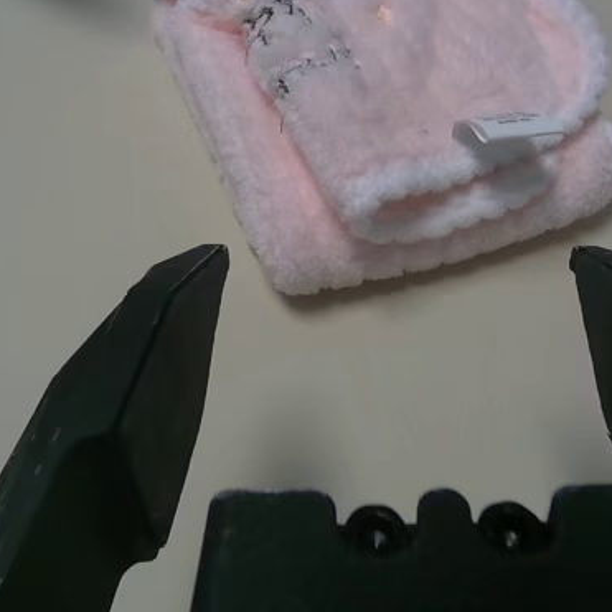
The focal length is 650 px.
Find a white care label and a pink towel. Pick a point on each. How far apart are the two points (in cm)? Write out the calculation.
White care label: pixel (515, 124), depth ≈ 19.8 cm
Pink towel: pixel (340, 63), depth ≈ 20.5 cm
Offset across the image ≈ 5.7 cm
Depth offset = 20.5 - 19.8 = 0.7 cm
Distance = sqrt(offset across the image^2 + depth offset^2) = sqrt(5.7^2 + 0.7^2) = 5.7 cm
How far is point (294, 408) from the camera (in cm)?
16.4
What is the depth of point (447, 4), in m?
0.23
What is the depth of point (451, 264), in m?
0.20
